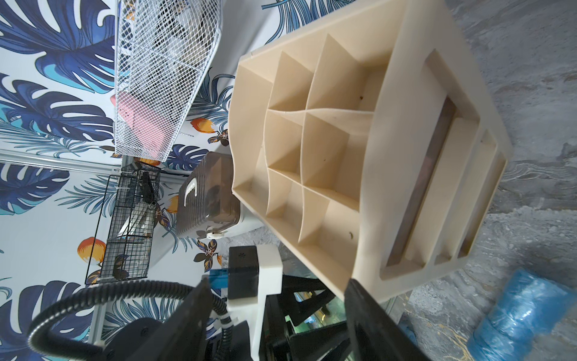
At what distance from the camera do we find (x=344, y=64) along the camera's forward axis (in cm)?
14.4

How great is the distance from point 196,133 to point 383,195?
2.260ft

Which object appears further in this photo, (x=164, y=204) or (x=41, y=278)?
(x=164, y=204)

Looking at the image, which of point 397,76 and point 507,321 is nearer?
point 397,76

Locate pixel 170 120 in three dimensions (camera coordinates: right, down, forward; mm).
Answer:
(-212, -102, 392)

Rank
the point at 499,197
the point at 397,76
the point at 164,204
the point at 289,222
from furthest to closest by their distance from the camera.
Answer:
1. the point at 164,204
2. the point at 499,197
3. the point at 289,222
4. the point at 397,76

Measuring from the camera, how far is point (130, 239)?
26.31 inches

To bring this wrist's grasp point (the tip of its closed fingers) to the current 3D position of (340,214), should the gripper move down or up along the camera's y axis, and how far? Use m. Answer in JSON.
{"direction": "up", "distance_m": 0.023}

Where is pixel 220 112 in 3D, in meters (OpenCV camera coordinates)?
(-0.180, -0.181, 0.611)

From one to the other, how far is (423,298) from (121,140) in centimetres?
60.7

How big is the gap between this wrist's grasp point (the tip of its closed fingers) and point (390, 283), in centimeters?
8.3

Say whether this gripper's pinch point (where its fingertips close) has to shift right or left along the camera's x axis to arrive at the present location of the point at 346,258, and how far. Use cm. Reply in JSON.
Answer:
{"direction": "right", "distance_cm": 5.0}

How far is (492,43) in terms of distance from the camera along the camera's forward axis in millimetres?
280

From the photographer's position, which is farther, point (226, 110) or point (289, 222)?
point (226, 110)

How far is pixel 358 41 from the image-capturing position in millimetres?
130

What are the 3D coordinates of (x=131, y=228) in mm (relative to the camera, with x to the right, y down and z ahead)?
(-480, 157, 654)

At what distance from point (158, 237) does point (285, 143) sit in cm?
82.6

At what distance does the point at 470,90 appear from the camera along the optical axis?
4.89 inches

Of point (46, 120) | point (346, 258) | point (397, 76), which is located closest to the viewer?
point (397, 76)

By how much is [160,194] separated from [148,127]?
0.56 metres

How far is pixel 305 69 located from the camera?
0.19 m

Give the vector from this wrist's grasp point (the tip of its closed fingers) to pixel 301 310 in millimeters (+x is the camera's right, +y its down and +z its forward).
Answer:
(24, 90, 132)

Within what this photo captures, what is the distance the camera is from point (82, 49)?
1.280 ft

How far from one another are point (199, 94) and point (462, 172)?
1.848ft

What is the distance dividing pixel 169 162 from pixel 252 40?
0.61 meters

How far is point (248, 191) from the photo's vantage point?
0.927 ft

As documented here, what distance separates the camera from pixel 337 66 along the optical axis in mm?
142
